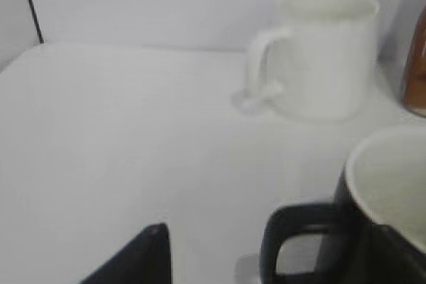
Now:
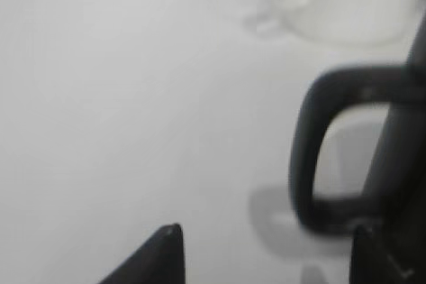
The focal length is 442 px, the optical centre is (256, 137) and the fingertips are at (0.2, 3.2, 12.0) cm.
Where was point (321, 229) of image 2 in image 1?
out of view
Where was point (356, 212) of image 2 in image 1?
out of view
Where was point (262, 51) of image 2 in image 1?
[247, 128]
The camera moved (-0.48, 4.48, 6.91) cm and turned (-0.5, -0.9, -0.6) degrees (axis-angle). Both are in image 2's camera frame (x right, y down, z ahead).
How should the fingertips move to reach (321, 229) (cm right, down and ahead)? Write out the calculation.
Match in image 1: out of view, so can't triangulate
Depth by eye ≈ 13.4 cm
Right of the camera = (x - centre x) * depth / focal length = (321 - 256) * 13.4 / 442 = 2.0 cm
Down from the camera = (y - centre y) * depth / focal length = (229 - 137) * 13.4 / 442 = 2.8 cm
Offset = (right, down, depth) - fingertips = (2.0, 2.8, 13.4) - (0.2, 3.2, 12.0) = (1.8, -0.4, 1.4) cm
Would the fingertips close on that exact spot? maybe
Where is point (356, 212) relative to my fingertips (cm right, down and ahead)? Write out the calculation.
Match in image 1: out of view, so can't triangulate
Depth by eye ≈ 13.5 cm
Right of the camera = (x - centre x) * depth / focal length = (356 - 256) * 13.5 / 442 = 3.1 cm
Down from the camera = (y - centre y) * depth / focal length = (212 - 137) * 13.5 / 442 = 2.3 cm
Offset = (right, down, depth) - fingertips = (3.1, 2.3, 13.5) - (0.2, 3.2, 12.0) = (2.9, -0.9, 1.5) cm
Would the fingertips close on that exact spot? no
